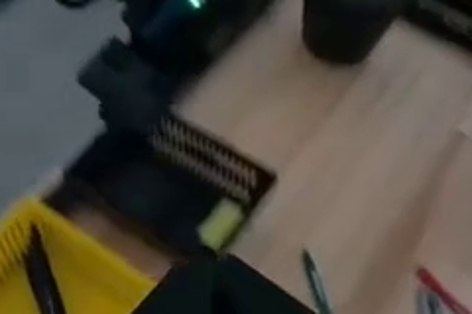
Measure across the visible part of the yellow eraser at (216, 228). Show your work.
Actual size ≈ 4.4 cm
Edges: (205, 242), (236, 206)
Size in the image = √((236 − 205)² + (242 − 206)²) = 48 px
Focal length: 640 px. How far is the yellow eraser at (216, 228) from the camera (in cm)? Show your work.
Depth = focal length × actual size ÷ size in the image = 640 × 4.4 ÷ 48 = 58.7 cm
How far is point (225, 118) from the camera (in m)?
0.646
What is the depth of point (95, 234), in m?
0.567
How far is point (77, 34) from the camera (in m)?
1.847
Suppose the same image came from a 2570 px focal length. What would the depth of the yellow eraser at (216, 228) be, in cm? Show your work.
Depth = focal length × actual size ÷ size in the image = 2570 × 4.4 ÷ 48 = 235.6 cm
